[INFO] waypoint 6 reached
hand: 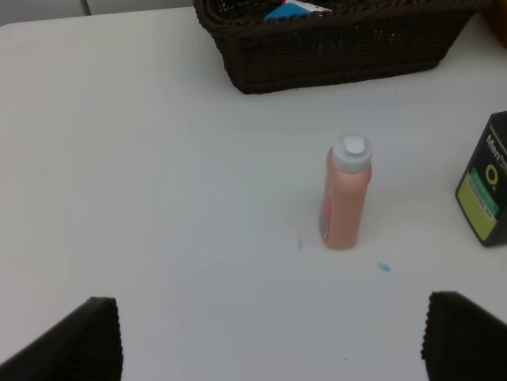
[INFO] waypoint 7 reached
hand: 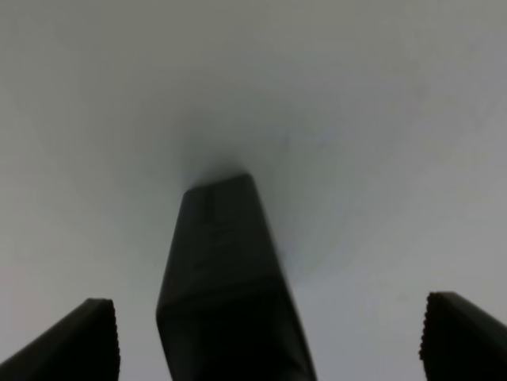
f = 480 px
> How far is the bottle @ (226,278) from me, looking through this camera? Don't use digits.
one hundred twenty-nine millimetres
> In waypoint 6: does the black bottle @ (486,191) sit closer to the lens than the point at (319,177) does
yes
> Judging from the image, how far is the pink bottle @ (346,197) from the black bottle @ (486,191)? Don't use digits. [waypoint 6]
one hundred twenty-two millimetres
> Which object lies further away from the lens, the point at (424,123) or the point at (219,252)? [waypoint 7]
the point at (424,123)
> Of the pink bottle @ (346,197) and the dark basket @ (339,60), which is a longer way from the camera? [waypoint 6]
the dark basket
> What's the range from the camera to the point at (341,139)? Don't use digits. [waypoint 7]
two hundred twenty-two millimetres
